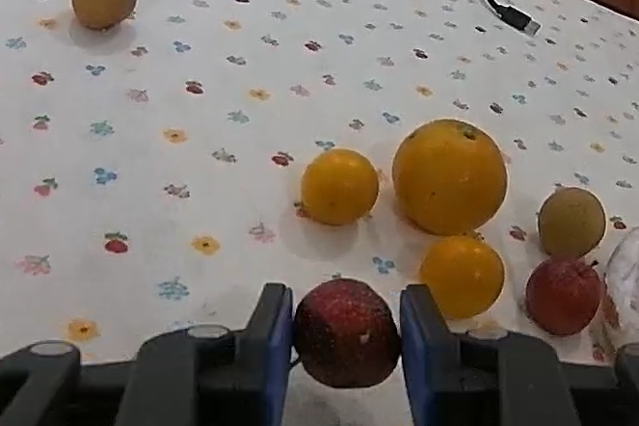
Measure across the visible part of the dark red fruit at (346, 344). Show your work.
Physical span ~ 2.2 cm
Endpoints: (346, 278), (346, 388)
Apparent span = 388 - 278 = 110 px
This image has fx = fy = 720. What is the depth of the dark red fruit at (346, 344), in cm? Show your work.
Depth = focal length * physical span / apparent span = 720 * 2.2 / 110 = 14.4 cm
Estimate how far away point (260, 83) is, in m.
0.281
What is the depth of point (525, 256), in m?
0.245
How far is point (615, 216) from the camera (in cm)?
28.6
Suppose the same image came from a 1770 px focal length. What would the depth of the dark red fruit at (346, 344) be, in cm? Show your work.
Depth = focal length * physical span / apparent span = 1770 * 2.2 / 110 = 35.4 cm
